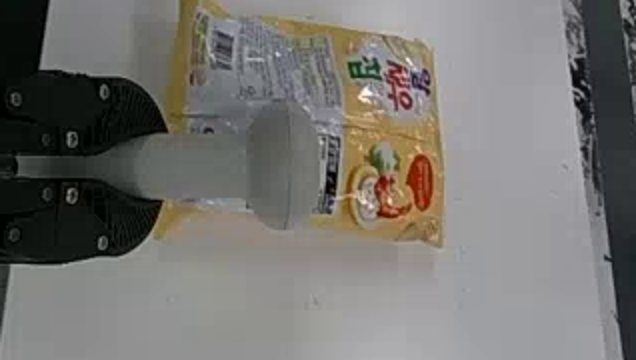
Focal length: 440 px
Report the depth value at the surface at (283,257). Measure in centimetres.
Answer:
Roughly 35.3 centimetres from the viewpoint.
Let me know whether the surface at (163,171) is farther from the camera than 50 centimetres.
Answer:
no
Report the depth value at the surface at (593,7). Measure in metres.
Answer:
Close to 2.094 metres.
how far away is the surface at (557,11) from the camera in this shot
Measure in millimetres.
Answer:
I'd estimate 591 millimetres.
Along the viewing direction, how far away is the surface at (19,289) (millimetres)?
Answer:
The surface at (19,289) sits about 264 millimetres away.
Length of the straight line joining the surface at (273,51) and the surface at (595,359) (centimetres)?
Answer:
Roughly 49.7 centimetres in a straight line.
